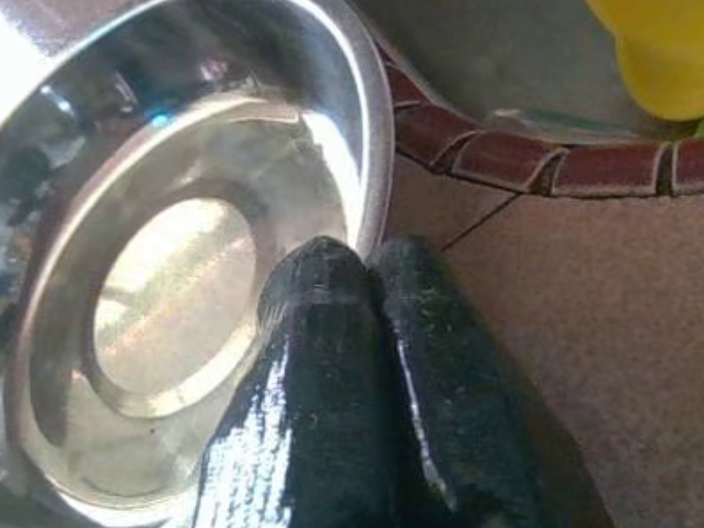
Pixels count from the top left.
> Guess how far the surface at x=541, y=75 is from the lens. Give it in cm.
Roughly 34.2 centimeters.
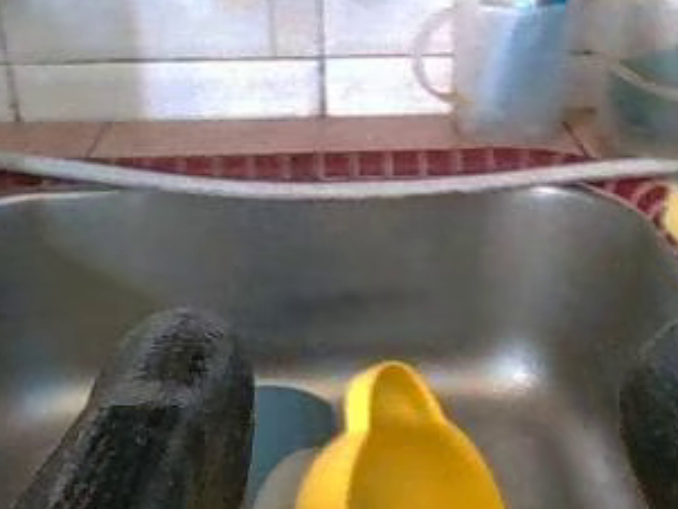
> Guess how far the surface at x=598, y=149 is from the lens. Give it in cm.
Roughly 49.8 centimeters.
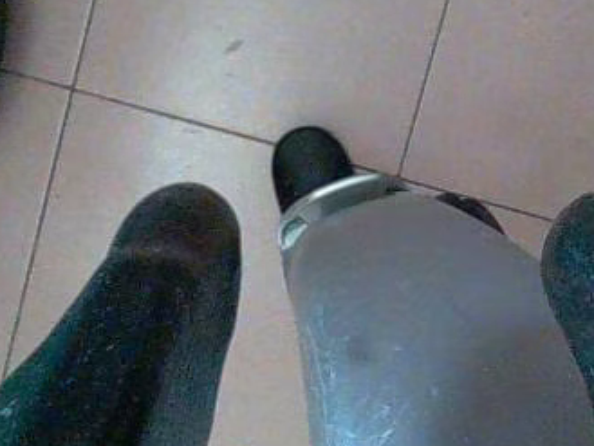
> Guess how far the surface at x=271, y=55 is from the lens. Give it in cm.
Roughly 61.0 centimeters.
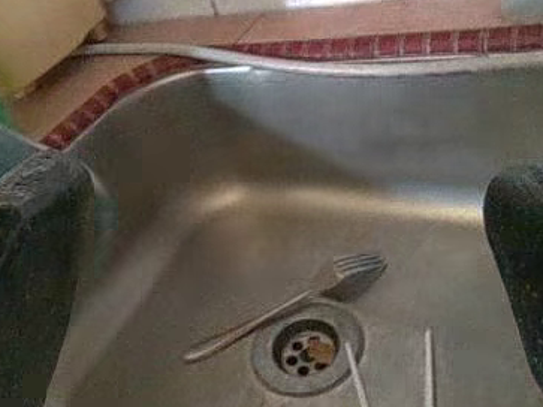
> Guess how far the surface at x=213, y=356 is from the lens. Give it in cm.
Roughly 46.4 centimeters.
